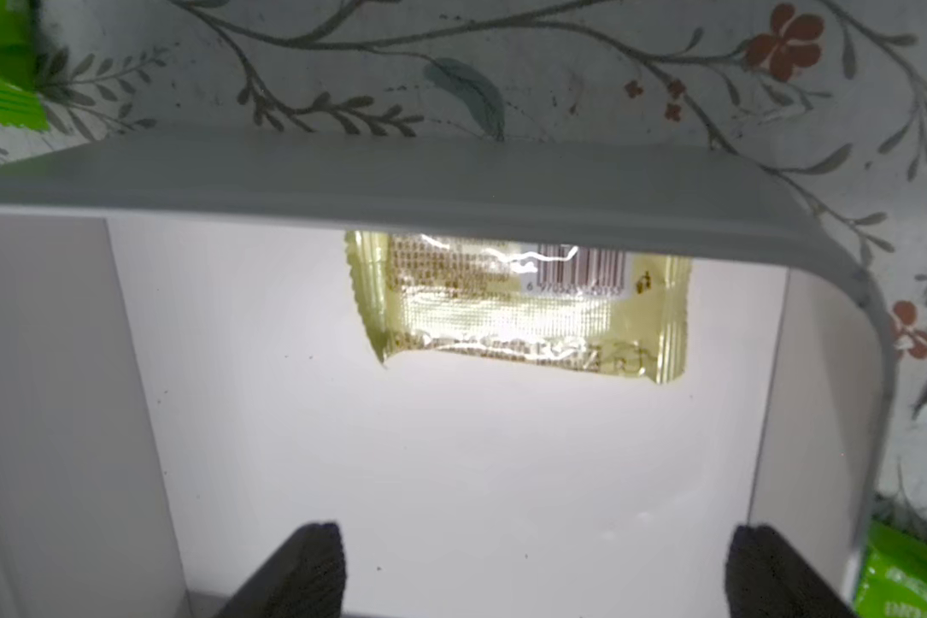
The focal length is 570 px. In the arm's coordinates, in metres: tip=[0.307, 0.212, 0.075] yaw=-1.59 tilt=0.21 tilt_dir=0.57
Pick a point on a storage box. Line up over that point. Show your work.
Storage box: at (152, 396)
Spot straight below the gripper: (568, 380)
Offset right in the picture ≈ -0.129 m
Offset up in the picture ≈ -0.023 m
Picture right, in the arm's axes = (cos(yaw), sin(yaw)) = (cos(-1.59), sin(-1.59)) = (-0.019, -1.000)
Picture up, in the arm's axes = (-sin(yaw), cos(yaw)) = (1.000, -0.019)
Move = offset right · picture right + offset up · picture up = -0.129 · (-0.019, -1.000) + (-0.023) · (1.000, -0.019) = (-0.021, 0.129) m
Goal = tip + move = (0.307, 0.212) + (-0.021, 0.129) = (0.286, 0.341) m
Distance to move = √((-0.021)² + 0.129²) = 0.131 m
Already lined up (within 0.02 m)? 0.131 ≥ 0.02, so no
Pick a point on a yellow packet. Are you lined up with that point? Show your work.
Yellow packet: at (568, 307)
Spot straight below the gripper: (568, 380)
Offset right in the picture ≈ 0.000 m
Offset up in the picture ≈ 0.019 m
Picture right, in the arm's axes = (cos(yaw), sin(yaw)) = (cos(-1.59), sin(-1.59)) = (-0.019, -1.000)
Picture up, in the arm's axes = (-sin(yaw), cos(yaw)) = (1.000, -0.019)
Move = offset right · picture right + offset up · picture up = 0.000 · (-0.019, -1.000) + 0.019 · (1.000, -0.019) = (0.019, 0.000) m
Goal = tip + move = (0.307, 0.212) + (0.019, 0.000) = (0.326, 0.212) m
Distance to move = √(0.019² + 0.000²) = 0.019 m
Lined up (within 0.02 m)? 0.019 < 0.02, so yes
